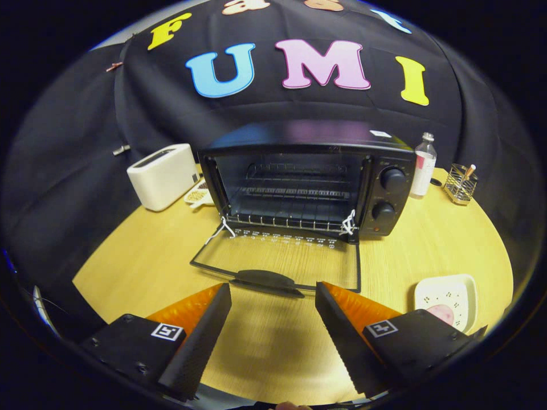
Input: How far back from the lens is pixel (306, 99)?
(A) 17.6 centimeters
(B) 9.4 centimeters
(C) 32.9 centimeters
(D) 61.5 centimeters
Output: D
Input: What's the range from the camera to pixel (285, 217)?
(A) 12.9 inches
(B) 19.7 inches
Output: A
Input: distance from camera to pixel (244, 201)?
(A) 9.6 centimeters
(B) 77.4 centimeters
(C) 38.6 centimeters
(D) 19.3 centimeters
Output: C
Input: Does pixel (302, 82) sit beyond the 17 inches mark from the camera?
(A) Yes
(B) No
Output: A
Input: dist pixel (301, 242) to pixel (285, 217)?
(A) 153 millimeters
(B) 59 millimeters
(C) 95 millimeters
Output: B
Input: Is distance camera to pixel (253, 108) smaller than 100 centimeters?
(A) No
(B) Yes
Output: B
